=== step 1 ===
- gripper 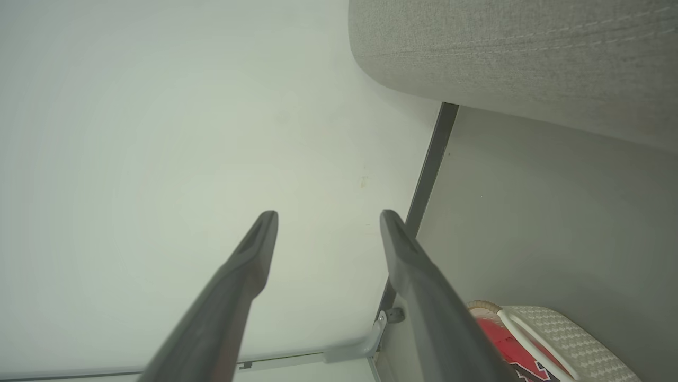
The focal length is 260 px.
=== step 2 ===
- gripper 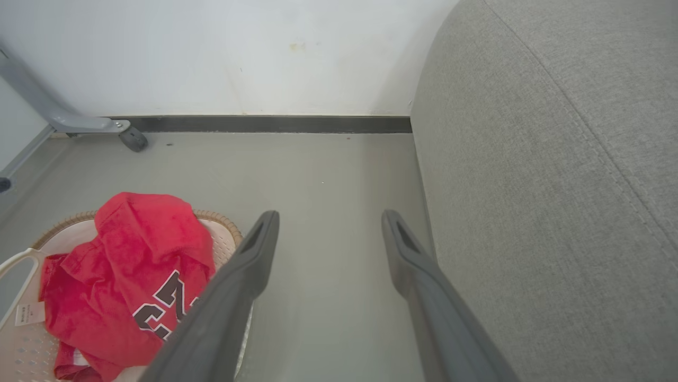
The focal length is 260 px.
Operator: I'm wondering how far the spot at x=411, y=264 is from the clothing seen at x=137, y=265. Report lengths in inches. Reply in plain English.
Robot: ~15.7 inches
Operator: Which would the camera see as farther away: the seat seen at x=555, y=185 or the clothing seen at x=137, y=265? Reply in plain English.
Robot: The clothing is more distant.
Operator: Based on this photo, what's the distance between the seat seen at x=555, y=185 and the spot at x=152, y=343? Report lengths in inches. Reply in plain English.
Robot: About 18.7 inches apart.
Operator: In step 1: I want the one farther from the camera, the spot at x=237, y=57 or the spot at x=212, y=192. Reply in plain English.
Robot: The spot at x=212, y=192 is the farther one.
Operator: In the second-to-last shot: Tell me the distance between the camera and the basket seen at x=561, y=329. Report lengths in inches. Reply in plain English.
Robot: 13.9 inches.
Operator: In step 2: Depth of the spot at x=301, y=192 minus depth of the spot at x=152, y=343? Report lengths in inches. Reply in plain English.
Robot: The spot at x=301, y=192 is 8.0 inches farther back.
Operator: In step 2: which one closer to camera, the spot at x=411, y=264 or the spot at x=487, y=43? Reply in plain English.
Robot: The spot at x=411, y=264 is closest.
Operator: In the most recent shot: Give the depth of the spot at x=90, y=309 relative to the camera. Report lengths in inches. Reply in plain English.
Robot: 13.0 inches, roughly.
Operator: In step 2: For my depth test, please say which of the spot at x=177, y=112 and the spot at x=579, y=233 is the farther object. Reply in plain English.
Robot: The spot at x=177, y=112 is further.
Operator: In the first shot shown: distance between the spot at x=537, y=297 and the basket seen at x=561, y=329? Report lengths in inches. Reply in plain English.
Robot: That's roughly 3.7 inches.
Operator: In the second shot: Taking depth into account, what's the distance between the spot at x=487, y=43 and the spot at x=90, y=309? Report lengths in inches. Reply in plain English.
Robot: Roughly 23.1 inches in a straight line.
